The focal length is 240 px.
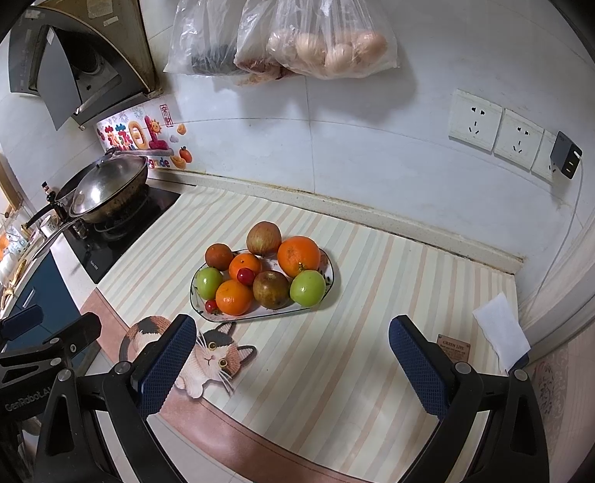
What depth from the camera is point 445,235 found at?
45.3 cm

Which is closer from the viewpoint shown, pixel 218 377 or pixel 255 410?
pixel 255 410

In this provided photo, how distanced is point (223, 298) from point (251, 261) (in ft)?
0.289

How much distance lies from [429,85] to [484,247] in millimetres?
359

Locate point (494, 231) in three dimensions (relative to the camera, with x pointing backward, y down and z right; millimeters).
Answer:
(-383, -25, 422)

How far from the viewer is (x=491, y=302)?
353 mm

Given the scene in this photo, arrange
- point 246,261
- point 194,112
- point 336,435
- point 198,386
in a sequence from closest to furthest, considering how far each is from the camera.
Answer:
point 336,435 → point 198,386 → point 246,261 → point 194,112

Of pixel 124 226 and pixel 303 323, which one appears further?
pixel 124 226

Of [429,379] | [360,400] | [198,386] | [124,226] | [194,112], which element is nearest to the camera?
[429,379]

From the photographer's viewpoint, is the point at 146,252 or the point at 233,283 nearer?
the point at 233,283

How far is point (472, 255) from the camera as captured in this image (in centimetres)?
44.0

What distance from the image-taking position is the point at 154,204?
70.1 cm

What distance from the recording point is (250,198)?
2.160ft

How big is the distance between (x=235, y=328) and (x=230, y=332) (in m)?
0.012

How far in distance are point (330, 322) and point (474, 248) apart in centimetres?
36.4

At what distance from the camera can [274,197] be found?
2.049 ft

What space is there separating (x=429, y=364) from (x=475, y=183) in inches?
16.92

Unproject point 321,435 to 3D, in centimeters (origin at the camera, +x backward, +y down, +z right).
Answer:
(-26.3, 28.2, 3.7)

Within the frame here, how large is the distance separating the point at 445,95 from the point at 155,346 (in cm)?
45.2

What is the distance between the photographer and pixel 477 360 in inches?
11.69

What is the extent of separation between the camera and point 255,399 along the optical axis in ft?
1.013

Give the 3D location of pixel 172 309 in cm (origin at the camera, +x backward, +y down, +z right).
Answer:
(-43.1, 14.0, -25.7)

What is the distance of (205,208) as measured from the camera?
25.70 inches
